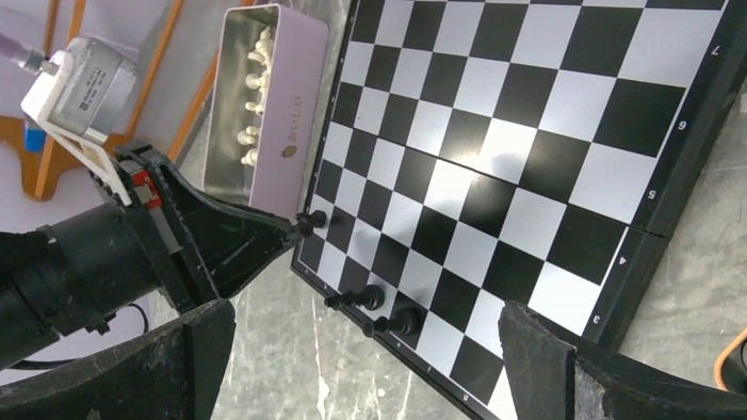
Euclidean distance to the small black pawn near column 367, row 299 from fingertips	190 mm.
